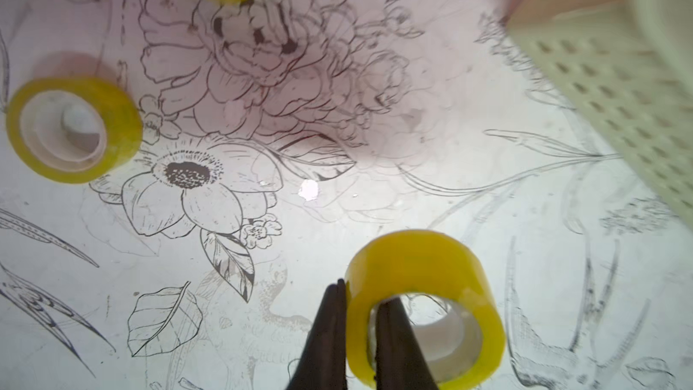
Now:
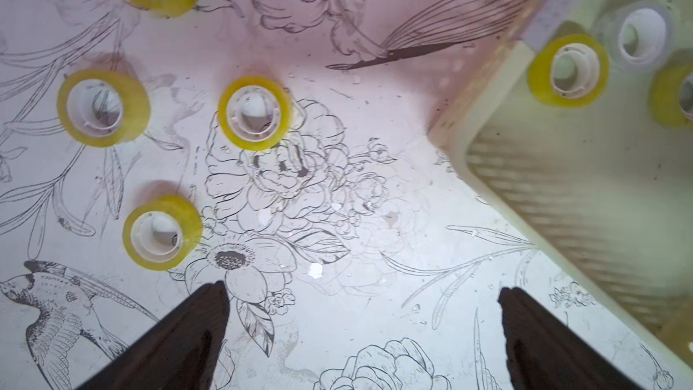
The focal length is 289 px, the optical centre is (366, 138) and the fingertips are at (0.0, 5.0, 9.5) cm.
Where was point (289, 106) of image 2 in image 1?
out of view
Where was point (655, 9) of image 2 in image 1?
out of view
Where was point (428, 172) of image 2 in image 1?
[466, 54]
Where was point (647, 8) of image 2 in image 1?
out of view
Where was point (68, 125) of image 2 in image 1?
out of view
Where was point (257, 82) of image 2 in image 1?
out of view
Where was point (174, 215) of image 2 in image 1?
[90, 100]
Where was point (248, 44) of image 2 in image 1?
out of view
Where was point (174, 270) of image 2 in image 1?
[105, 189]
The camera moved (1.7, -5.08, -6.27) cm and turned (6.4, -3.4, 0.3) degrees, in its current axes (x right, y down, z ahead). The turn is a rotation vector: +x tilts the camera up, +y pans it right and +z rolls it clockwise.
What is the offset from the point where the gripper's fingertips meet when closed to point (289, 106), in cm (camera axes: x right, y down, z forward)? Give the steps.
Match in image 1: out of view, so can't triangulate
Depth ≈ 21.2 cm
Right of the camera ≈ -5.6 cm
Down from the camera ≈ -2.2 cm
From the fingertips = (right, down, depth) - fingertips = (-5.6, -2.2, 21.2) - (0.0, 5.0, 9.5) = (-5.6, -7.2, 11.7) cm
Between the fingers? no
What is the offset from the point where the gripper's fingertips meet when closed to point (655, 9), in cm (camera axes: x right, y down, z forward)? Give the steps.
Match in image 1: out of view, so can't triangulate
Depth ≈ 19.9 cm
Right of the camera ≈ 20.0 cm
Down from the camera ≈ -8.3 cm
From the fingertips = (right, down, depth) - fingertips = (20.0, -8.3, 19.9) - (0.0, 5.0, 9.5) = (20.0, -13.3, 10.4) cm
Between the fingers? no
